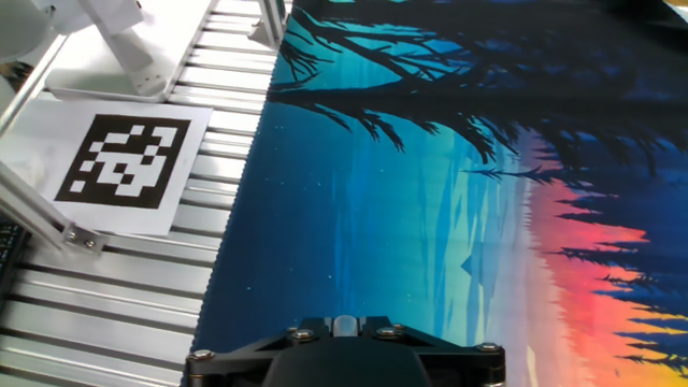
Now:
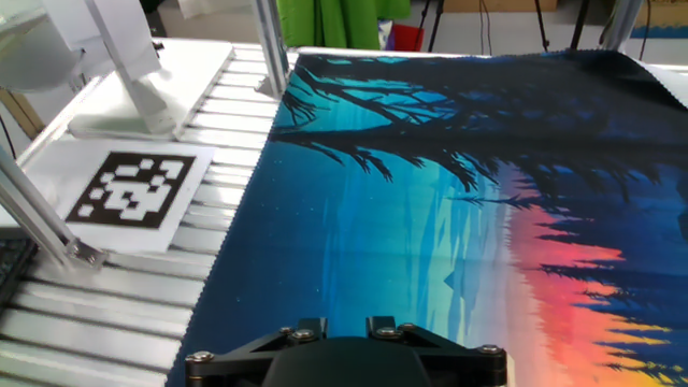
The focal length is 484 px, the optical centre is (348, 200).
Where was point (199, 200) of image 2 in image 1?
[198, 173]
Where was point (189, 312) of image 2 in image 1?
[199, 301]
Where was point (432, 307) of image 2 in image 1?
[450, 296]
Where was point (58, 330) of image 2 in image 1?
[64, 323]
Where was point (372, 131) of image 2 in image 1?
[380, 89]
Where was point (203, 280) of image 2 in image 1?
[211, 265]
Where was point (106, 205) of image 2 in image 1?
[99, 180]
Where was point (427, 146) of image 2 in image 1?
[440, 108]
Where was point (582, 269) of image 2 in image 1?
[604, 252]
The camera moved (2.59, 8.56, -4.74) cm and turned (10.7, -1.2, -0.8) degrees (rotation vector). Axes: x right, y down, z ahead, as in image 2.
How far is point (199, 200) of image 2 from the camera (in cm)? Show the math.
In image 1: (198, 173)
Lens distortion: small
Corrected for the turn = (198, 173) rotated by (-10.7, 1.2, 0.8) degrees = (208, 262)
Parallax in y = 262 - 200 = 62 px
Pixels from centre = 262 - 200 = 62 px
Depth = (focal length × move down - pixels from centre × move ahead) / parallax = (484 × 8.56 - 62 × (-4.74)) / 62 = (4143.04 - (-293.88)) / 62 = 4436.92 / 62 = 71.6 cm
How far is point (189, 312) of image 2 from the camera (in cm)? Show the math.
In image 1: (199, 301)
Lens distortion: small
Corrected for the turn = (199, 301) rotated by (-10.7, 1.2, 0.8) degrees = (200, 397)
Parallax in y = 397 - 312 = 85 px
Pixels from centre = 397 - 200 = 197 px
Depth = (focal length × move down - pixels from centre × move ahead) / parallax = (484 × 8.56 - 197 × (-4.74)) / 85 = (4143.04 - (-933.78)) / 85 = 5076.82 / 85 = 59.7 cm
